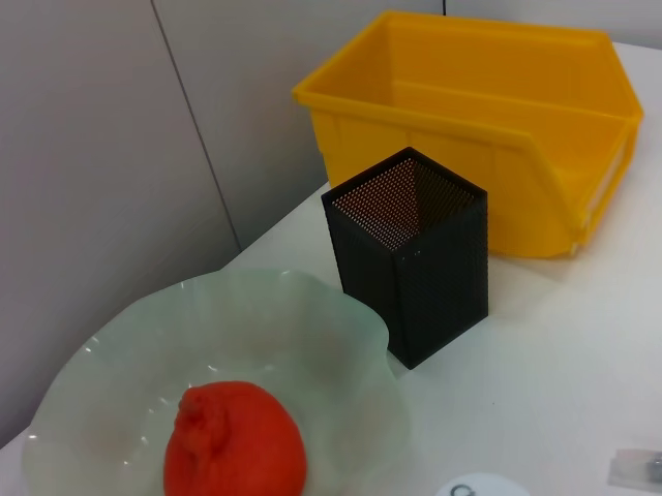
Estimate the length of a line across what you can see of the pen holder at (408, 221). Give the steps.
True size ≈ 12.7 cm
Opposite edges: (365, 170), (473, 325)
Size in the image = √((473 - 365)² + (325 - 170)²) = 189 px
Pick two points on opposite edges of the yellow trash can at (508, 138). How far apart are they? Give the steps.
True size ≈ 23.8 cm
Opposite edges: (313, 119), (632, 151)
Size in the image = √((632 - 313)² + (151 - 119)²) = 321 px
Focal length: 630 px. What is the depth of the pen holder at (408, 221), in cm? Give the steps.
Depth = focal length · true size / size in the image = 630 · 12.7 / 189 = 42.3 cm
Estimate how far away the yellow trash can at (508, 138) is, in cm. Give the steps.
Depth = focal length · true size / size in the image = 630 · 23.8 / 321 = 46.7 cm
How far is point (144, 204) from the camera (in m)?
0.501
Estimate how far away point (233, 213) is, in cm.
58.1
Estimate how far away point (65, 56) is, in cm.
41.4
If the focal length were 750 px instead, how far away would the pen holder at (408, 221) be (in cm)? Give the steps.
Depth = focal length · true size / size in the image = 750 · 12.7 / 189 = 50.4 cm
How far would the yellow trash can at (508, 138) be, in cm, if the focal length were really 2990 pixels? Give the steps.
Depth = focal length · true size / size in the image = 2990 · 23.8 / 321 = 221.7 cm
